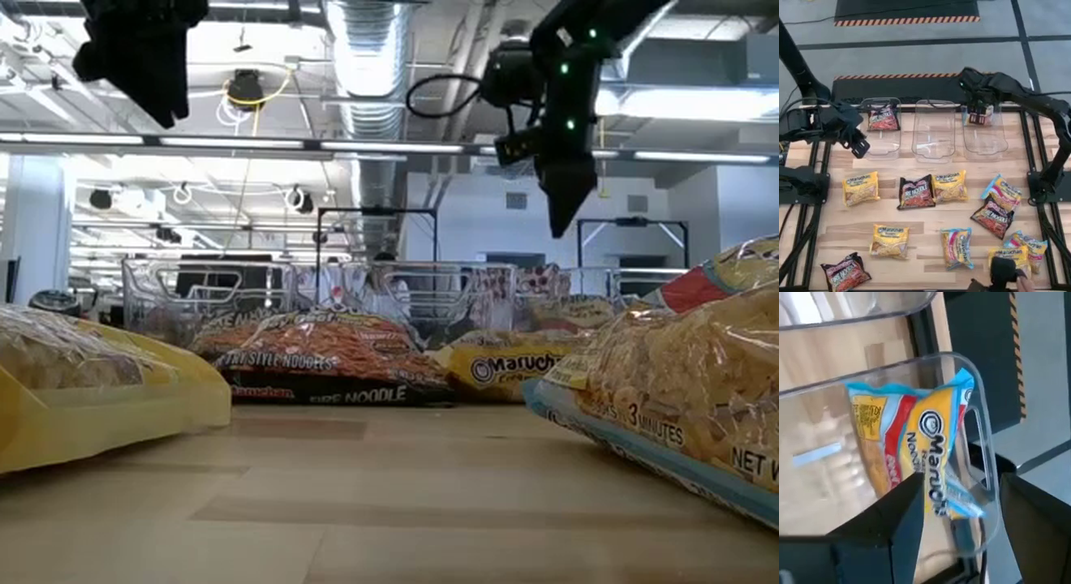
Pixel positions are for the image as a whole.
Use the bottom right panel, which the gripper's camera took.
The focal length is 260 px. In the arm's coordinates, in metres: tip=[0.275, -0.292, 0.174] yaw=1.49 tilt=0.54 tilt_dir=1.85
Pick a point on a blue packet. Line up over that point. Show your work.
Blue packet: at (912, 446)
Spot straight below the gripper: (872, 436)
Offset right in the picture ~ 0.021 m
Offset up in the picture ~ -0.004 m
Picture right, in the arm's axes = (cos(yaw), sin(yaw)) = (cos(1.49), sin(1.49)) = (0.081, 0.997)
Picture up, in the arm's axes = (-sin(yaw), cos(yaw)) = (-0.997, 0.081)
Move = offset right * picture right + offset up * picture up = 0.021 * (0.081, 0.997) + (-0.004) * (-0.997, 0.081) = (0.006, 0.021) m
Target = tip + move = (0.275, -0.292) + (0.006, 0.021) = (0.281, -0.271) m
Length of the move = sqrt(0.006**2 + 0.021**2) = 0.022 m
Lined up before the move (within 0.02 m)? 0.022 >= 0.02, so no
